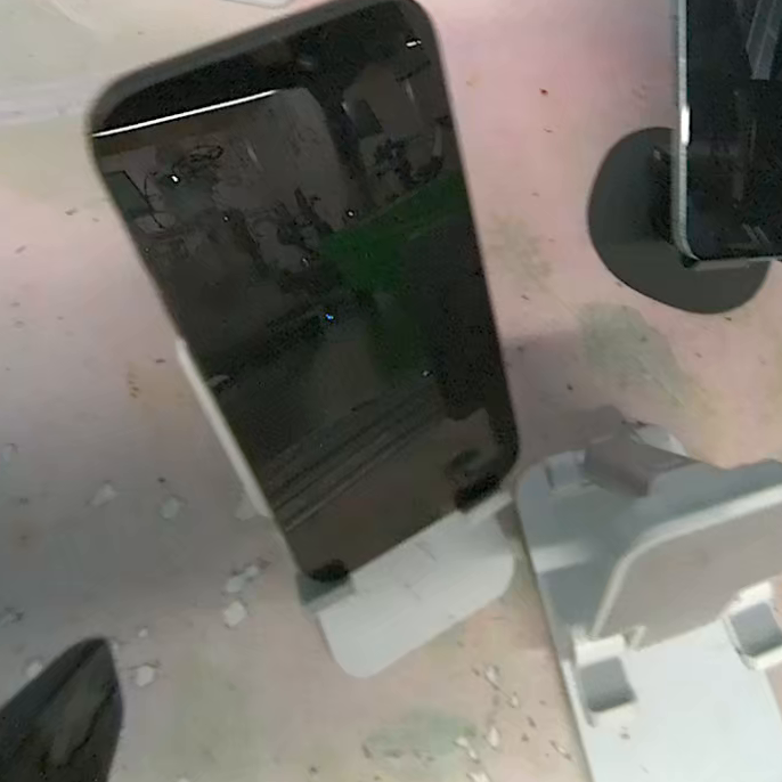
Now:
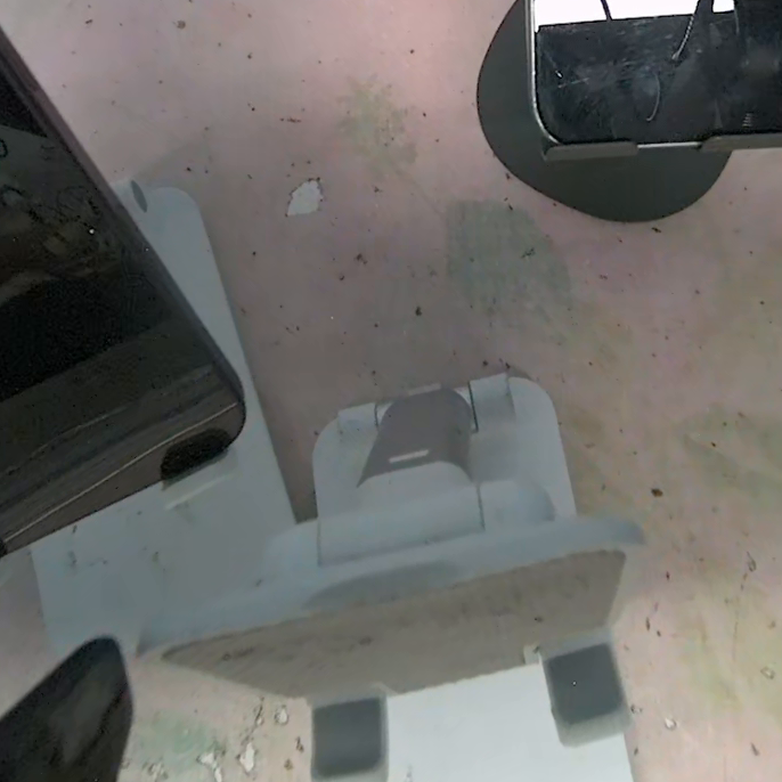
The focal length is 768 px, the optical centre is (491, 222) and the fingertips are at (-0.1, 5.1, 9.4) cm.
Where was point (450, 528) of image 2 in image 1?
[742, 488]
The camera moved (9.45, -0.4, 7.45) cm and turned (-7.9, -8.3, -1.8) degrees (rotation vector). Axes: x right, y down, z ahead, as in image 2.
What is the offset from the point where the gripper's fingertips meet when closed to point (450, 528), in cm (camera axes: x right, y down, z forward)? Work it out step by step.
Same point in image 1: (742, 488)
Lens distortion: small
With the camera's turn undone = (742, 488) rotated by (7.9, 8.3, 1.8) degrees = (852, 395)
Shift in x = 852 - 450 = 402 px
Pixels from centre = 852 - 491 = 361 px
Depth = (focal length * move right - pixels from centre * move ahead) / shift = (768 * 9.45 - 361 * 7.45) / 402 = (7257.6 - 2689.45) / 402 = 4568.15 / 402 = 11.4 cm
Right of the camera ≈ -0.6 cm
Down from the camera ≈ 4.2 cm
Offset = (right, down, depth) - fingertips = (-0.6, 4.2, 11.4) - (-0.1, 5.1, 9.4) = (-0.5, -0.9, 2.0) cm
Would the fingertips close on that exact spot? no
